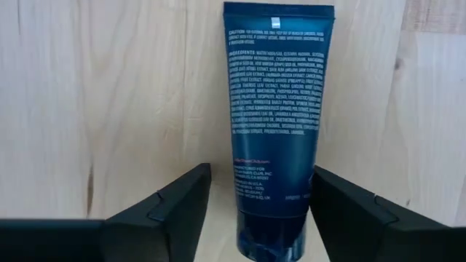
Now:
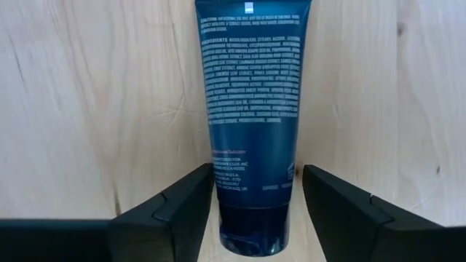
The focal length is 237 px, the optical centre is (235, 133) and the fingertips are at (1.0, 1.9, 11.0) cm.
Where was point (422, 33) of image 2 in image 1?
[416, 72]
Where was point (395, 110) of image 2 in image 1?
[380, 139]
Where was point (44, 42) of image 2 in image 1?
out of view
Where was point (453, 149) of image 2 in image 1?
[424, 186]
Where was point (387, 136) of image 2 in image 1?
[369, 162]
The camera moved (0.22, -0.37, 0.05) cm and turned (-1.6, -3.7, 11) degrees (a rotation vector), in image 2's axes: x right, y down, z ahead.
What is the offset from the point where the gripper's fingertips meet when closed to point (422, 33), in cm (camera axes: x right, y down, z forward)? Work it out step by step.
Same point in image 1: (416, 72)
Lens distortion: small
With the camera's turn undone = (416, 72) rotated by (1.6, 3.7, -11) degrees = (426, 24)
Disparity in y = 24 - 33 = -9 px, too small to triangulate
Depth by eye ≈ 9.7 cm
Right of the camera = (x - centre x) * depth / focal length = (422 - 235) * 9.7 / 237 = 7.7 cm
Down from the camera = (y - centre y) * depth / focal length = (33 - 133) * 9.7 / 237 = -4.1 cm
From the fingertips = (right, down, depth) - fingertips = (7.7, -4.1, 9.7) - (1.0, 1.9, 11.0) = (6.7, -6.0, -1.3) cm
Would closing now pinch that exact spot? no
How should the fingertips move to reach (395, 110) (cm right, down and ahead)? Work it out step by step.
Same point in image 1: (380, 139)
Lens distortion: small
With the camera's turn undone = (380, 139) rotated by (1.6, 3.7, -11) degrees = (400, 102)
Disparity in y = 102 - 110 = -8 px, too small to triangulate
Depth by eye ≈ 10.4 cm
Right of the camera = (x - centre x) * depth / focal length = (395 - 235) * 10.4 / 237 = 7.0 cm
Down from the camera = (y - centre y) * depth / focal length = (110 - 133) * 10.4 / 237 = -1.0 cm
From the fingertips = (right, down, depth) - fingertips = (7.0, -1.0, 10.4) - (1.0, 1.9, 11.0) = (6.0, -2.9, -0.6) cm
Would closing now pinch that exact spot? no
